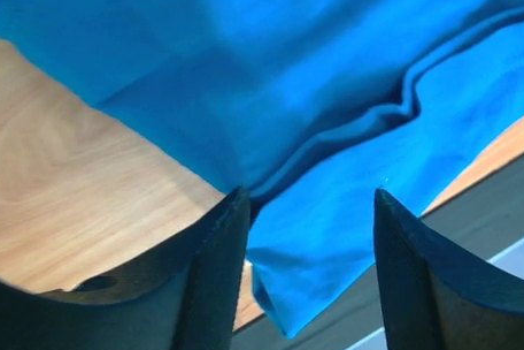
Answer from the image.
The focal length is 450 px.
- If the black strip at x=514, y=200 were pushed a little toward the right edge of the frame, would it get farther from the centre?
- Yes
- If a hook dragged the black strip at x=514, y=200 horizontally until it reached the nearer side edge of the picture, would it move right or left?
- Right
